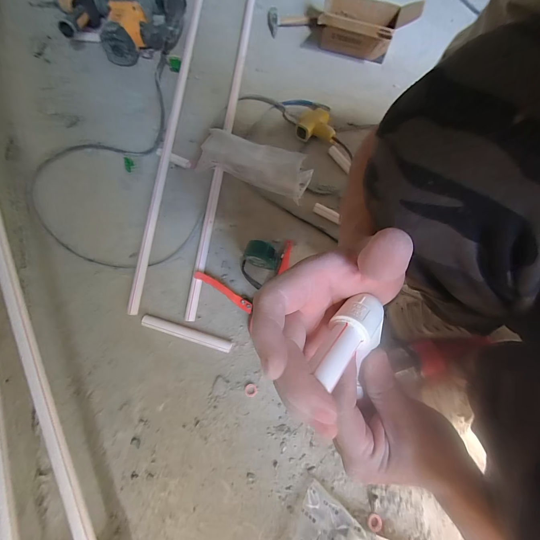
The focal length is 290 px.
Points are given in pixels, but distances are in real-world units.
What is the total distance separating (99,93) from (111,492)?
2.955 ft

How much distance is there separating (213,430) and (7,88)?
880 millimetres

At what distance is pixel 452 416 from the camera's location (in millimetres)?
449

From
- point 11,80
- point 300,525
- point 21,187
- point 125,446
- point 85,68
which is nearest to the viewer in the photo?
point 300,525

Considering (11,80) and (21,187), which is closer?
(21,187)

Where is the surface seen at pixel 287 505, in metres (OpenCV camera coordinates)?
(0.028, 0.371, 0.450)

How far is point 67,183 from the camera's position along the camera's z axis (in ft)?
2.092

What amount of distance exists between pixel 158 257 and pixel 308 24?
0.821m

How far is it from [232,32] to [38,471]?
3.615 feet

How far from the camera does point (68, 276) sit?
0.564m

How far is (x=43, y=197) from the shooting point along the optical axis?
0.619m

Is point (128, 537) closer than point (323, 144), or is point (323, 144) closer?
point (128, 537)

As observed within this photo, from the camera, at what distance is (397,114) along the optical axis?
0.176 m

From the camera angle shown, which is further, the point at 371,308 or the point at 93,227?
the point at 93,227

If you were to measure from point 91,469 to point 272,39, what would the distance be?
1.097 m

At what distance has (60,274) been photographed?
0.559 meters

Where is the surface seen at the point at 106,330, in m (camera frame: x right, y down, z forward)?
(-0.308, 0.113, 0.538)

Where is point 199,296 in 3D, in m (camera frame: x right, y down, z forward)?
(-0.139, 0.053, 0.565)

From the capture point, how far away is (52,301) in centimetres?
53.7

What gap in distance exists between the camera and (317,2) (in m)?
1.103

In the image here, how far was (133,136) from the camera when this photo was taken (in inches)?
28.06

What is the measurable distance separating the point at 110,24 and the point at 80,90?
17.7 cm

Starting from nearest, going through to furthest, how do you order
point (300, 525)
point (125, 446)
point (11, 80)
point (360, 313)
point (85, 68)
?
point (360, 313)
point (300, 525)
point (125, 446)
point (11, 80)
point (85, 68)
